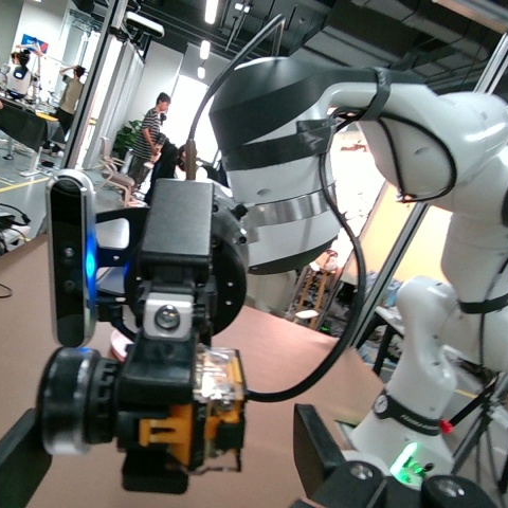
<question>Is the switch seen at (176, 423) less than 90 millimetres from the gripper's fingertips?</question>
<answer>Yes.</answer>
